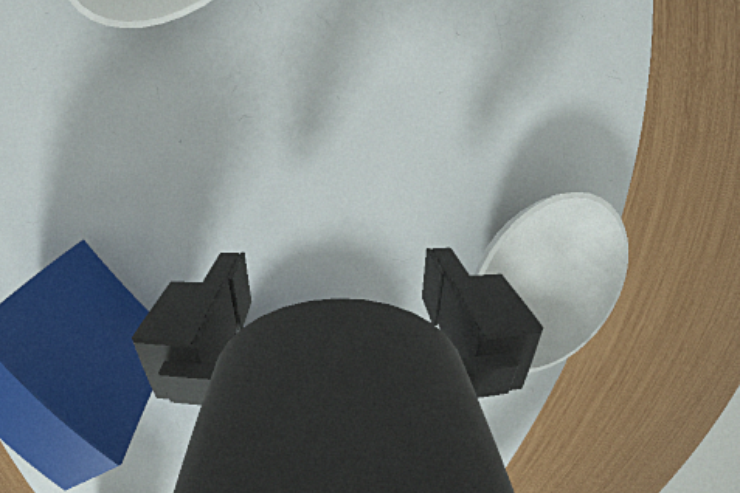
Q1. Would the gripper still be short of the bowl seen at 562,268 after advancing 0.03 m in the direction it points? Yes or no?
A1. yes

Q2. In the left-right direction, how far is the bowl seen at 562,268 from the fingers, in m? Digits only. Count right as positive.
A2. 0.141

Q3. How much reach is still needed along the approach axis to get level with the spot at pixel 42,107, in m? Digits only.
A3. 0.036

Q4. Determine whether the block is positioned to the right of the gripper in the frame. Yes or no?
A4. no

Q5. Does the spot at pixel 356,152 lie on the left-hand or right-hand side of the gripper?
A5. right

Q6. How far must you still advance to be level with the spot at pixel 356,152, in m? Digits only.
A6. 0.045

Q7. What's the lateral misalignment of the spot at pixel 383,27 relative to the jaws, in m? Digits only. Count right as positive.
A7. 0.023

